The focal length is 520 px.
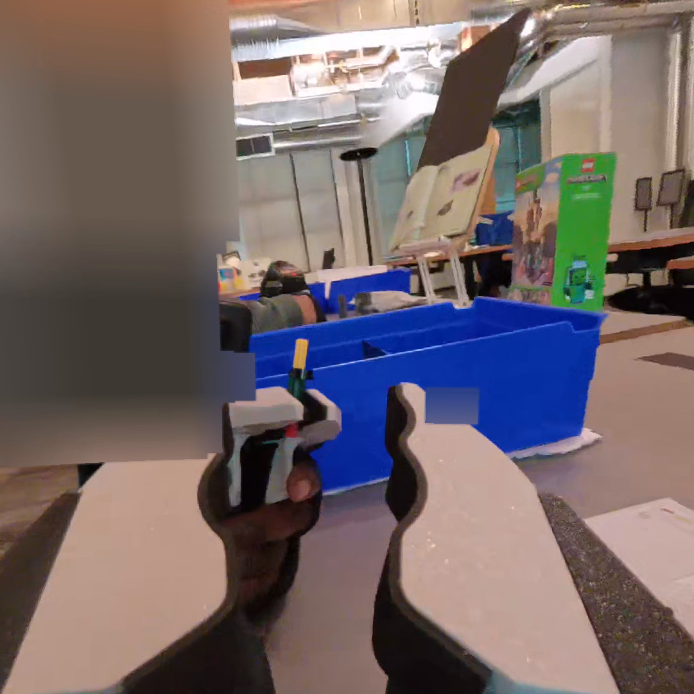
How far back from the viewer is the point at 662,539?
0.29 metres

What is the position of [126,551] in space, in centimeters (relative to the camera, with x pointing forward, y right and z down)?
(7.3, -3.4, 3.2)

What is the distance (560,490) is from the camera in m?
0.36

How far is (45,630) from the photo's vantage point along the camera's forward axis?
0.197 feet

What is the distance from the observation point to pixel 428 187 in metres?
1.31

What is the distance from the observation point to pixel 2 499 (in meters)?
2.38

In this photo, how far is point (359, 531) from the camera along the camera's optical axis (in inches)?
13.20

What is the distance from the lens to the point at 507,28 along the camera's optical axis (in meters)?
1.20

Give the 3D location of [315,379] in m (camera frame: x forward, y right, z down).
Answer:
(0.368, -0.023, 0.027)

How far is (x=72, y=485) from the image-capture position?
2.50 m

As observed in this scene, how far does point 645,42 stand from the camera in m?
5.71
